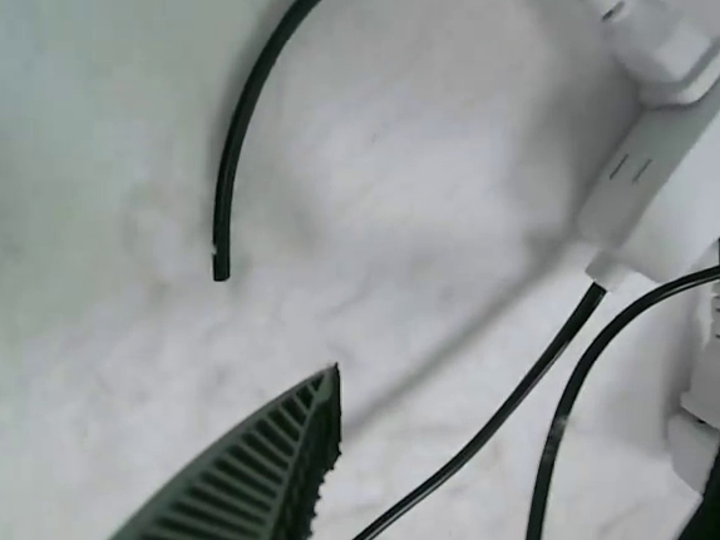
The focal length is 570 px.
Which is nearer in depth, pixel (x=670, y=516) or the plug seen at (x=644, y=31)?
The plug seen at (x=644, y=31)
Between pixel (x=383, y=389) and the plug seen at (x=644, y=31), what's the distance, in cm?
11.4 cm
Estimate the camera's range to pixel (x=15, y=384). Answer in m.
0.157 m
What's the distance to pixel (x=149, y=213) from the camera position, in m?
0.153 m
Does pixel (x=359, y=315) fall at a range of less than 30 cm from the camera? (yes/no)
Yes
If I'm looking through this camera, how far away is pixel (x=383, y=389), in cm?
17.1 cm
